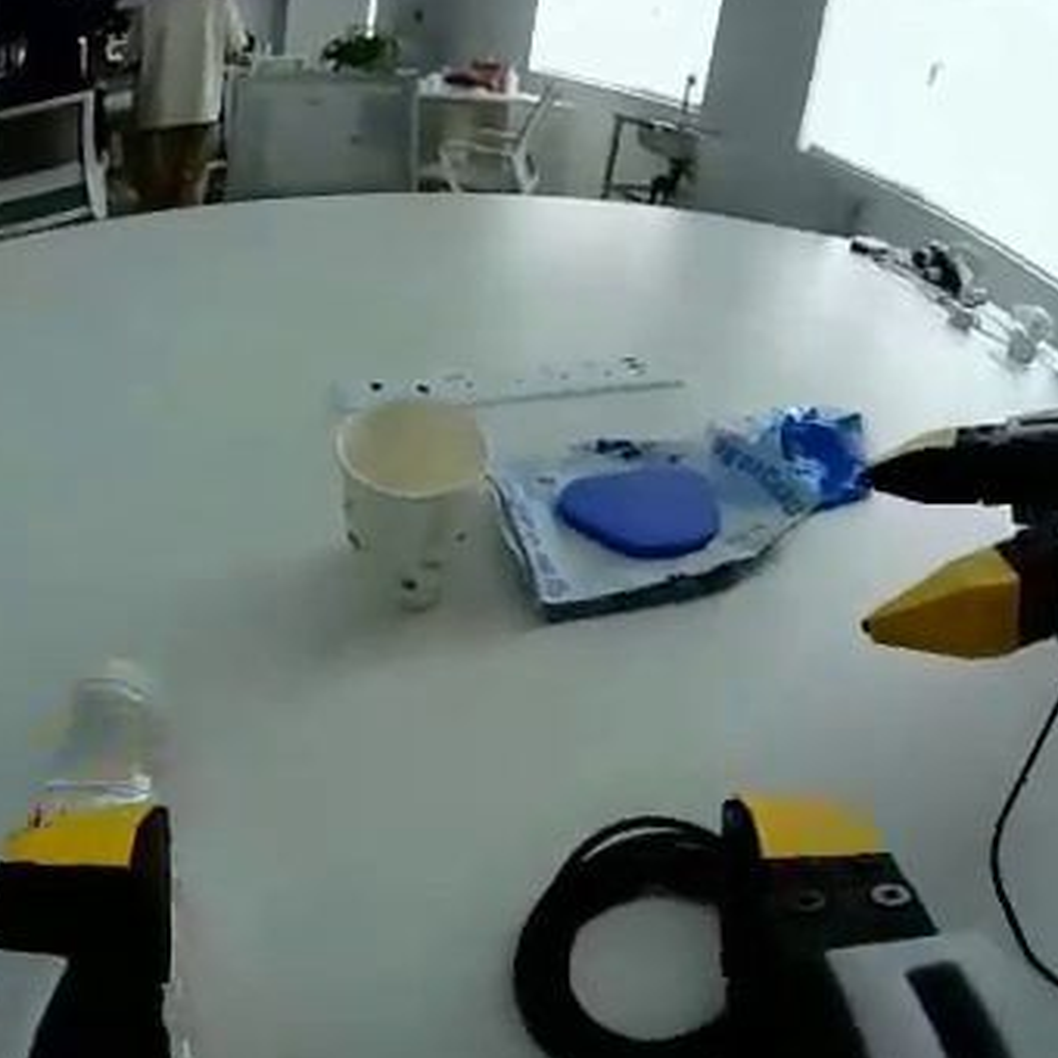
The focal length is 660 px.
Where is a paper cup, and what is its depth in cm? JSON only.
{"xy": [409, 452], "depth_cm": 31.0}
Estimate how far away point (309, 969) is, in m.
0.185
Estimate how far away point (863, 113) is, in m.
1.858
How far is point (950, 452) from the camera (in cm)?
19.8
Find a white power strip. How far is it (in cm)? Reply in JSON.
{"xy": [608, 374], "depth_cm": 52.4}
